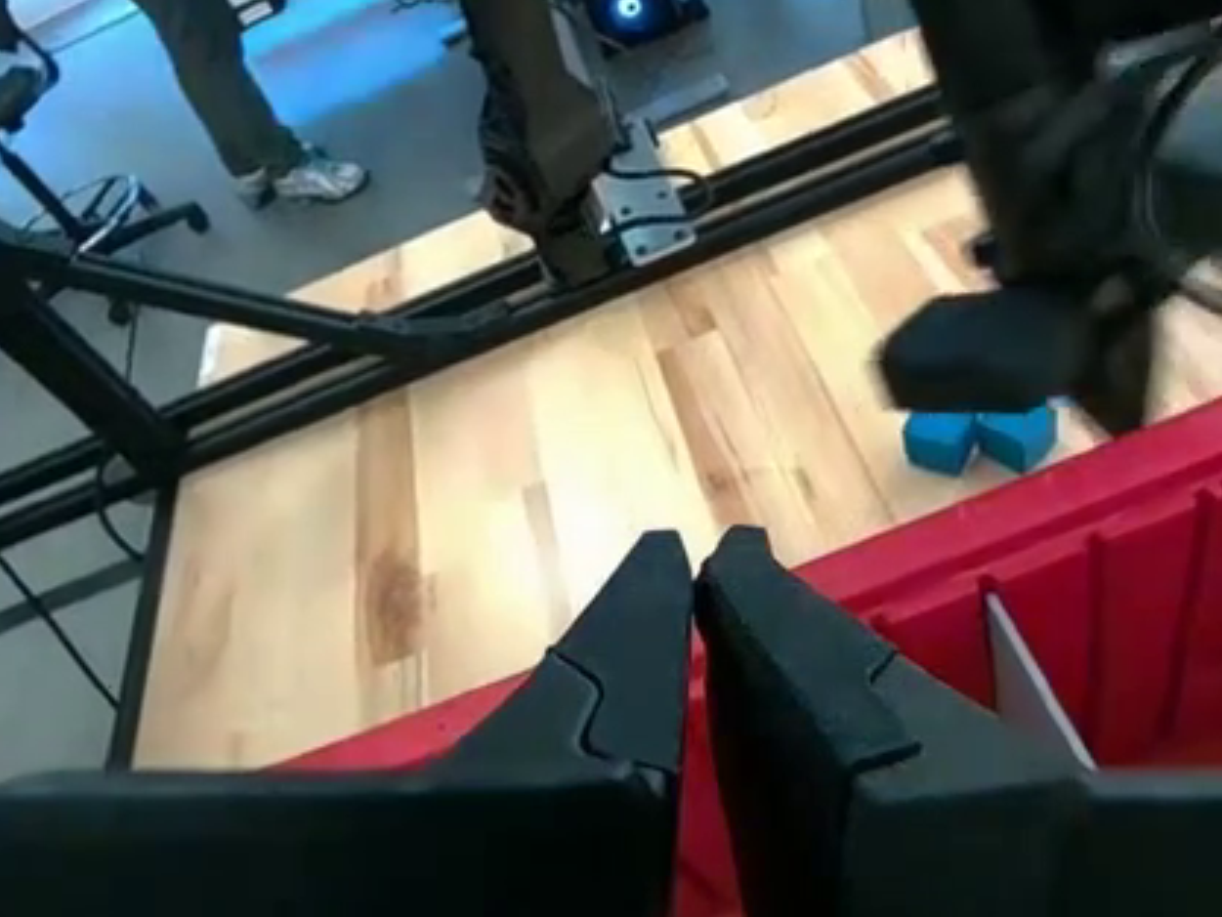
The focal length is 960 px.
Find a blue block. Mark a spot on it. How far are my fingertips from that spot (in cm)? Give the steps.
Where the fingertips would meet: pixel (709, 573), depth ≈ 10.9 cm
Blue block: pixel (1030, 443), depth ≈ 47.9 cm
Ahead = object depth - fingertip depth = 47.9 - 10.9 = 37.0 cm
Right of the fingertips ≈ 19.8 cm
Down from the fingertips ≈ -0.2 cm
Straight-line distance = sqrt(ahead^2 + right^2 + down^2) = sqrt(37.0^2 + 19.8^2 + (-0.2)^2) = 42.0 cm
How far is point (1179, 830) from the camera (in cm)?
3.4
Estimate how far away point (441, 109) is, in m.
2.880
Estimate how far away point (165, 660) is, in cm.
62.4
